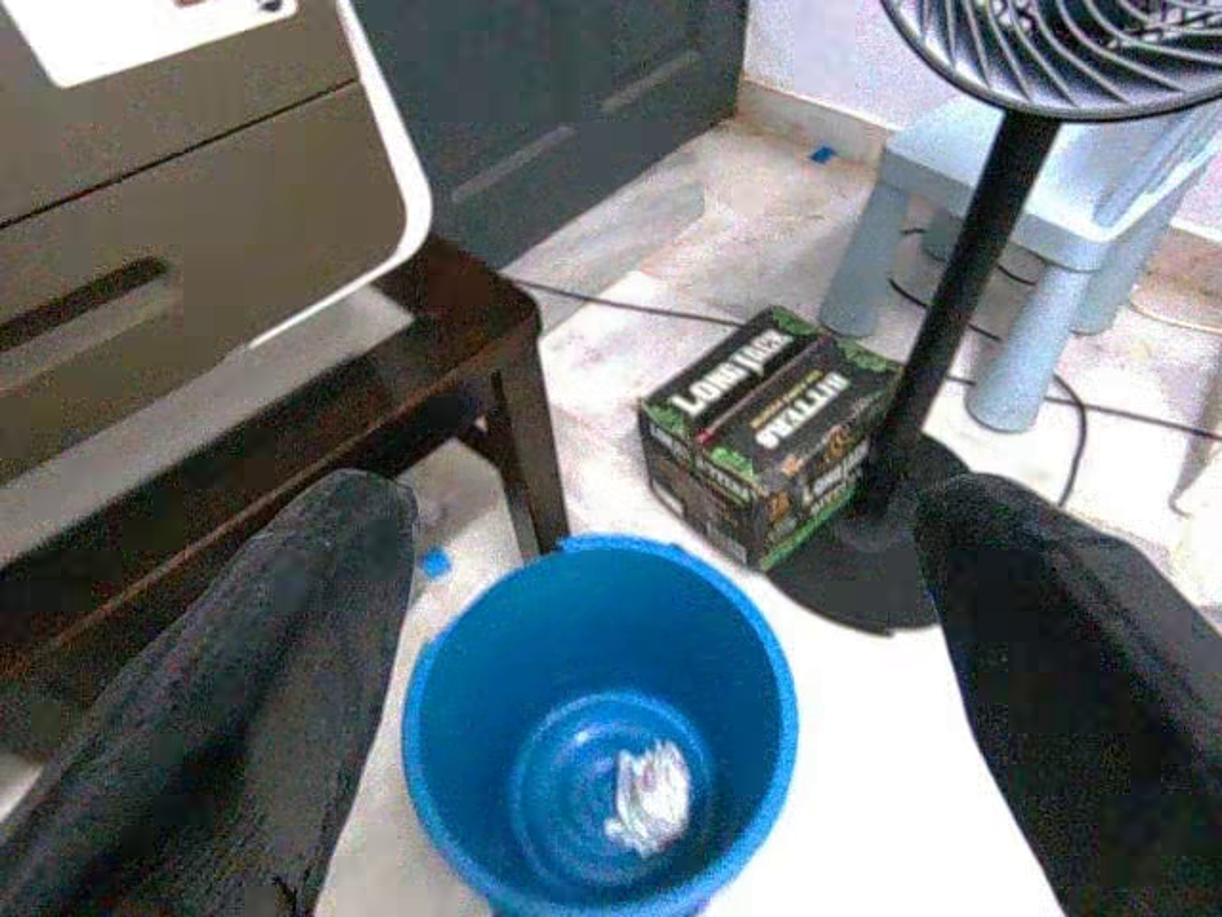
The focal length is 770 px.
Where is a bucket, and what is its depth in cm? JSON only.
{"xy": [520, 782], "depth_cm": 71.1}
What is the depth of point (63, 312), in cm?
30.3
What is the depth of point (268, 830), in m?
0.06
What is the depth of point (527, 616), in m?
0.63
